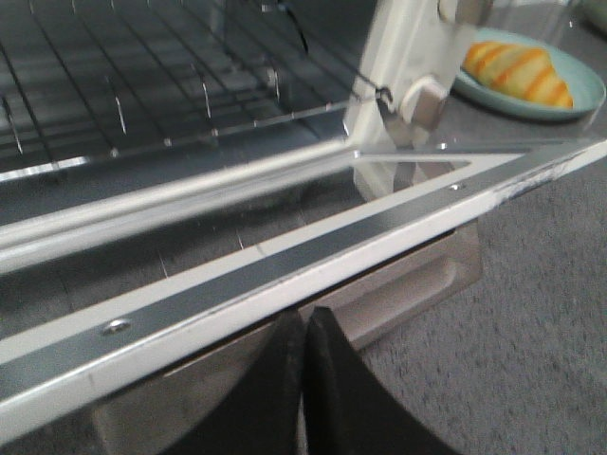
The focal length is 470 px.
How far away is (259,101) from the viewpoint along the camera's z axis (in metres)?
0.360

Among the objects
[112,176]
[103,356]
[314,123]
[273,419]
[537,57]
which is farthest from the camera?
[537,57]

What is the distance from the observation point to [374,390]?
0.077 metres

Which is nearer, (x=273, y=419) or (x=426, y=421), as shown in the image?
(x=273, y=419)

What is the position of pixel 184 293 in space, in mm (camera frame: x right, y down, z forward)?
(-32, 22, 124)

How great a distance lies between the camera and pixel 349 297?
15.0 cm

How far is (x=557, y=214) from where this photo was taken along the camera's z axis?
1.187 ft

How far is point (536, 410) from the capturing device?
0.241 metres

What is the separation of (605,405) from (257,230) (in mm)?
217

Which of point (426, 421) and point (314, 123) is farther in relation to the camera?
point (314, 123)

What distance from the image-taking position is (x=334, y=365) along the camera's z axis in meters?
0.084

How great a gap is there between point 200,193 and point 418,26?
0.159 metres

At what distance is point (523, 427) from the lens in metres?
0.233

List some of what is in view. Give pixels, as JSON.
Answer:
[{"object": "door handle", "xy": [417, 279]}]

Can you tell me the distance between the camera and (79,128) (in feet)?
1.046

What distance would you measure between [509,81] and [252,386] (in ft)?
1.626

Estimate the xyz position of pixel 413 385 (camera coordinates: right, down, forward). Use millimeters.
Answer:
(56, 91, 242)

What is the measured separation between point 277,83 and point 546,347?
0.248m
